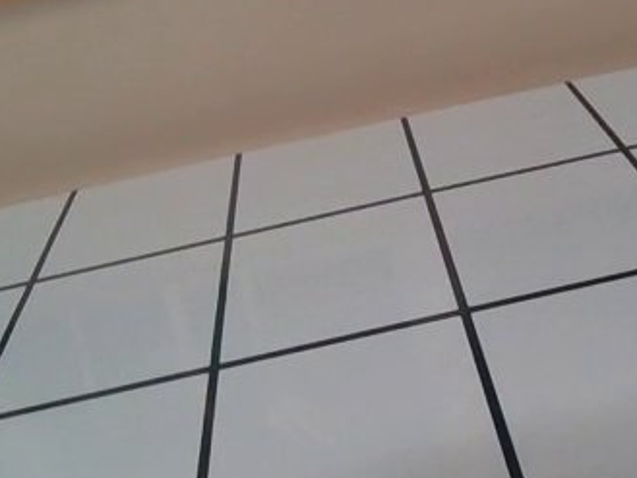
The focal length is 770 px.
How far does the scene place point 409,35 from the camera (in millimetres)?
470

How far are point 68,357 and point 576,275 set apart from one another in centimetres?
21.3

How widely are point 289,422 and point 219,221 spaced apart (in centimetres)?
16.3

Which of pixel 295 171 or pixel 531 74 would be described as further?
pixel 531 74

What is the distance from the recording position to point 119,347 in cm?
33.1

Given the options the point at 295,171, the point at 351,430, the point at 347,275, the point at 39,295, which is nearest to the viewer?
the point at 351,430

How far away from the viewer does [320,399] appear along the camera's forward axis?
27.1 centimetres

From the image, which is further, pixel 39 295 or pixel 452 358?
pixel 39 295

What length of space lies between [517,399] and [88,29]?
0.34 m

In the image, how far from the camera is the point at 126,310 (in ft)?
1.16

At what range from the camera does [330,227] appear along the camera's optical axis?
0.37 metres

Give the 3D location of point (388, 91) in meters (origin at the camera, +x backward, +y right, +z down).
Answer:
(-0.482, 0.044, -0.090)

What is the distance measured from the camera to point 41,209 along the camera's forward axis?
18.50 inches

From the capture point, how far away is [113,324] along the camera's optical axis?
34.8 centimetres

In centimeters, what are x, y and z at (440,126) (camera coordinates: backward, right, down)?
(-44.0, 7.0, -6.3)

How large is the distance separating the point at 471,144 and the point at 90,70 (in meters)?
0.23

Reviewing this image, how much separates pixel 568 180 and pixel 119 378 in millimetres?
219

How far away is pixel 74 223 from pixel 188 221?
0.237ft

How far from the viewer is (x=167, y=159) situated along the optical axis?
50.3cm

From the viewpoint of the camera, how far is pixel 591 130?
1.297ft

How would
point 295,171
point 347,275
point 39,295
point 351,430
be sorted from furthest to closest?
point 295,171 > point 39,295 > point 347,275 > point 351,430

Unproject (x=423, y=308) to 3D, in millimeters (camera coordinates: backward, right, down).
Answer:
(-302, 42, 28)
